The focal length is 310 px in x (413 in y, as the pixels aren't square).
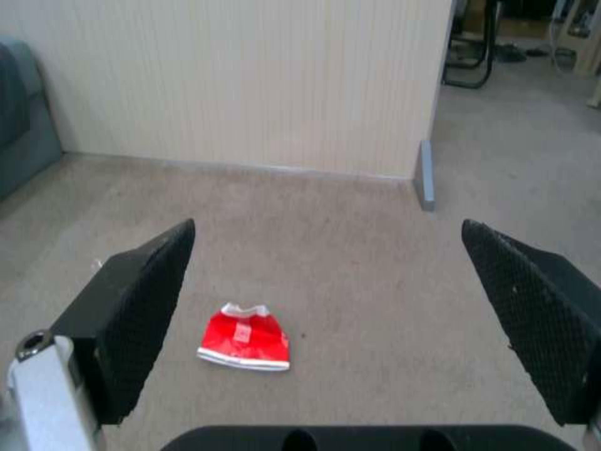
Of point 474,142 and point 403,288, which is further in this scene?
point 474,142

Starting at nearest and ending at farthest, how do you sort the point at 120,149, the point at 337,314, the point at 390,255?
the point at 337,314 → the point at 390,255 → the point at 120,149

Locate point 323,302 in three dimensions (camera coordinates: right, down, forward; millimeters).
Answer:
(46, 119, 644)

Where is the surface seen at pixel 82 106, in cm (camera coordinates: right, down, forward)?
(-73.1, -29.8, 103.3)

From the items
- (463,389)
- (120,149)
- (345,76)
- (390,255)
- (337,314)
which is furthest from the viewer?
(120,149)

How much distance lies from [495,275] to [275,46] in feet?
2.89

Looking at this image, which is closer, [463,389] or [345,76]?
[463,389]

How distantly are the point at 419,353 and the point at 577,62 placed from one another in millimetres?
2504

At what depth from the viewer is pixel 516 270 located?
0.09 m

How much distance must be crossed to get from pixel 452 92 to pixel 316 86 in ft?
3.88

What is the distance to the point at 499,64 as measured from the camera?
228.6 centimetres

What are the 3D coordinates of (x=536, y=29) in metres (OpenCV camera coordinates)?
(2.518, -1.569, 3.291)

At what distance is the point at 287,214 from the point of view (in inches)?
34.17

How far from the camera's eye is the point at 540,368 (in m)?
0.09

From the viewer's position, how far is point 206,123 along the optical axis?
1.01 metres

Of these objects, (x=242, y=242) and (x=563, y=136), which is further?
(x=563, y=136)

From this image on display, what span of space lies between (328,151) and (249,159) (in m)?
0.27

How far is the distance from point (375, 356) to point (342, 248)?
256mm

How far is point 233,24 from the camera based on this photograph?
864 mm

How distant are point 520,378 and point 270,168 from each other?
0.79 metres

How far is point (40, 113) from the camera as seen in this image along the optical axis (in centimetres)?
96.3

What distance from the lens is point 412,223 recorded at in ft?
2.79

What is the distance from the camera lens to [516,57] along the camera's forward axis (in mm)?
2433
